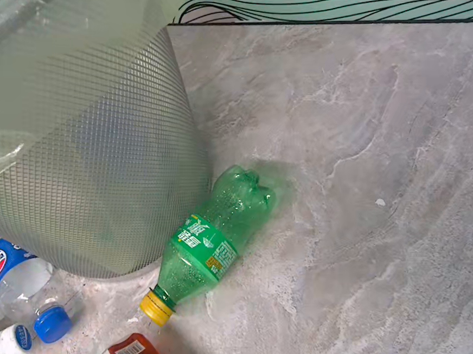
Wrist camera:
(1) check: width of the green bottle at (208, 242) < 30 mm?
Solution: no
(2) How long is the green bottle at (208, 242) in reality in millimetres?
Solution: 160 mm
